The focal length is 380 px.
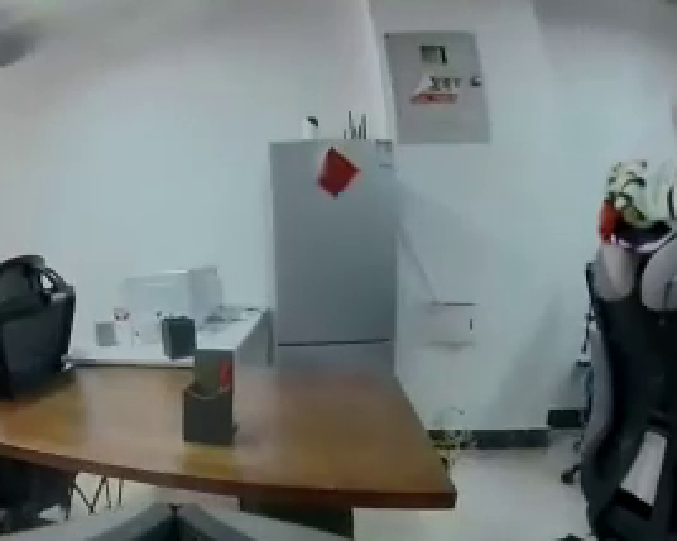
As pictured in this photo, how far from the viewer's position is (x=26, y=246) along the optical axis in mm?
2008

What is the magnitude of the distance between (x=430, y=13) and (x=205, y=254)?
1.82 m

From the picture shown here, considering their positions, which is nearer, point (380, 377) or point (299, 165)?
point (380, 377)

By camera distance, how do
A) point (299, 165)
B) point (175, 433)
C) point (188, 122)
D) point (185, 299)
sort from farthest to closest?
1. point (188, 122)
2. point (299, 165)
3. point (185, 299)
4. point (175, 433)

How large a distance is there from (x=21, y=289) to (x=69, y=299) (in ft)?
0.86

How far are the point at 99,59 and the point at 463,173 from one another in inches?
89.39

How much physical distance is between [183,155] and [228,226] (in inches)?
20.08

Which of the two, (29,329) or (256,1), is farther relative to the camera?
(256,1)

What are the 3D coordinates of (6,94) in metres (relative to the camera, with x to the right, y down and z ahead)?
(-2.222, -1.399, 1.947)

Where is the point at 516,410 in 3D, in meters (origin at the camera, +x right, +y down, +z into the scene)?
(1.034, 0.739, 2.160)

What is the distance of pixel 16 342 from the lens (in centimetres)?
72.7

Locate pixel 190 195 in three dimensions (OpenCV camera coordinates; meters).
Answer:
(-0.828, -0.454, 2.110)

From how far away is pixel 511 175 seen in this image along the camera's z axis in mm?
2088

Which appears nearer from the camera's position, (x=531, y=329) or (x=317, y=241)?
(x=317, y=241)

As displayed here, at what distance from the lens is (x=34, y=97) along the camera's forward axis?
77.76 inches

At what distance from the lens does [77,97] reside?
2.01 metres

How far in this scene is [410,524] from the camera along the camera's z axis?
1.45m

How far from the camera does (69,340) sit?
1079 millimetres

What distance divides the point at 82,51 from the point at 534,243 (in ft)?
9.66

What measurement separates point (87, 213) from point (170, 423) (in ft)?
6.46

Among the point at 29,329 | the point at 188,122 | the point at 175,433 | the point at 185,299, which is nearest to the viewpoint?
the point at 175,433

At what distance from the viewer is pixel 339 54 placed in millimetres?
2152

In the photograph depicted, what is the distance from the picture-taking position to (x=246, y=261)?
2.15 meters
